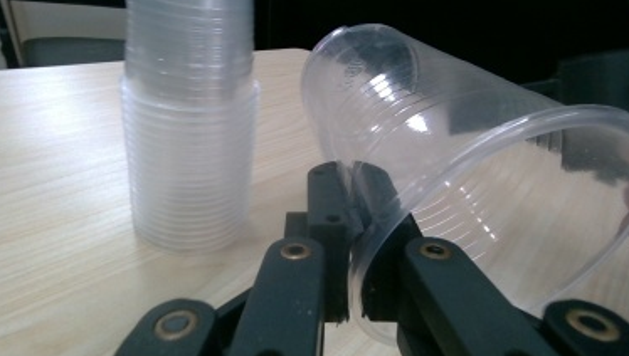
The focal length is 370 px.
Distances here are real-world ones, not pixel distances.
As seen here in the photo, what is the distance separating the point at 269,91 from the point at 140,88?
30.2 centimetres

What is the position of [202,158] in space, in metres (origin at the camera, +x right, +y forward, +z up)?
(-0.057, 0.184, 0.010)

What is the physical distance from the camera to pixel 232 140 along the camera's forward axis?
0.191 m

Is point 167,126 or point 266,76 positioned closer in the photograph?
point 167,126

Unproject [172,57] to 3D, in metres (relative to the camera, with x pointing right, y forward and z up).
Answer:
(-0.062, 0.156, 0.052)

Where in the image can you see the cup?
(473, 151)

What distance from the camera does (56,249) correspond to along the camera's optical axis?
0.200 m

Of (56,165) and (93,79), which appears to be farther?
(93,79)

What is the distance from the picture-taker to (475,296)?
0.191 feet

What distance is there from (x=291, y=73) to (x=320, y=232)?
487 mm

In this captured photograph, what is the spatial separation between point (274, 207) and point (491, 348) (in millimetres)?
221

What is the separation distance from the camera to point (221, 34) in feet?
0.529

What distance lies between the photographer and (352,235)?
81mm

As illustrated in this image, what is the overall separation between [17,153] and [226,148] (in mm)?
190

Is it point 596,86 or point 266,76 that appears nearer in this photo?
point 596,86

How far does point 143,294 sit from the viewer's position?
18.6 cm

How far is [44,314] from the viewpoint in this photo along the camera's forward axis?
0.168 metres

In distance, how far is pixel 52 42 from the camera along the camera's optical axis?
1.179 meters
